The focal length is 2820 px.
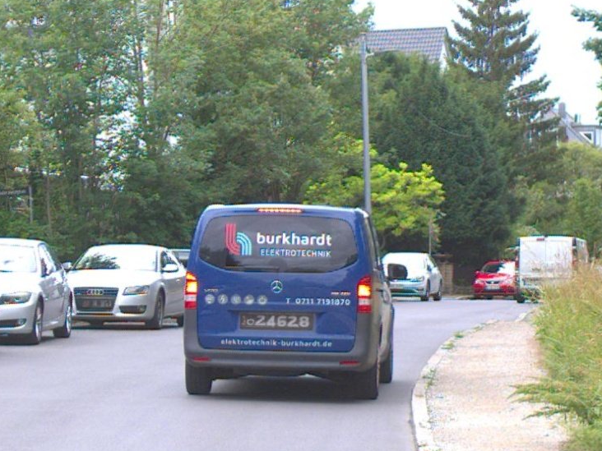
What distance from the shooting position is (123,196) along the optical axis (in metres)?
74.0

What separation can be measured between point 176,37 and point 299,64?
3.64 meters

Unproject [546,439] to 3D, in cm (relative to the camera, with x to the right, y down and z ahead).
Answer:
(185, 161, 2140)

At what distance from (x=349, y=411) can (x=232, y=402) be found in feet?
3.64

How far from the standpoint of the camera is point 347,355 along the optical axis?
26108 millimetres

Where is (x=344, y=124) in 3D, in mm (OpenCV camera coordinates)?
(1239, -2815, 79439)

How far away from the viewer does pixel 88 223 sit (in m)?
74.5

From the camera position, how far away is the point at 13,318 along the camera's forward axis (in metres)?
35.0

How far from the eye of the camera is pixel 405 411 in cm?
2605

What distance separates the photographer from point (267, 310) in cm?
2611

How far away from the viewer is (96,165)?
7416cm

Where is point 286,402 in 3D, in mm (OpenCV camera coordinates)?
(-132, 1667, 26569)

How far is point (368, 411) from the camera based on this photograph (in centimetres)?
2606

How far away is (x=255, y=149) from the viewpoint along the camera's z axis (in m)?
78.1

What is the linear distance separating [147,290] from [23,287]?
8240 mm
